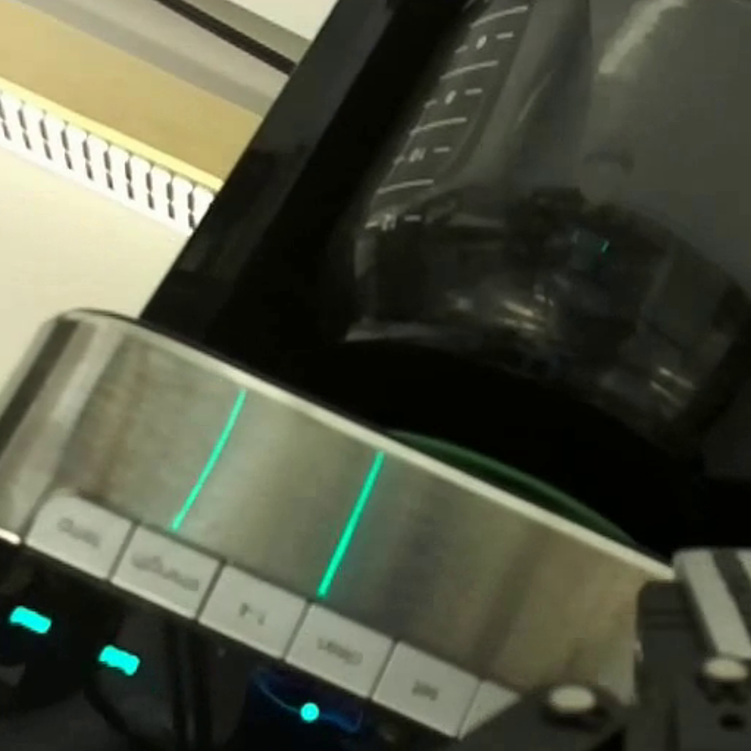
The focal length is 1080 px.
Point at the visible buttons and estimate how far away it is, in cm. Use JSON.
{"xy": [256, 616], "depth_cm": 18.2}
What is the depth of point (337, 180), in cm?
29.3
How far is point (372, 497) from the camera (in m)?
0.19
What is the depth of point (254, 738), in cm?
17.9
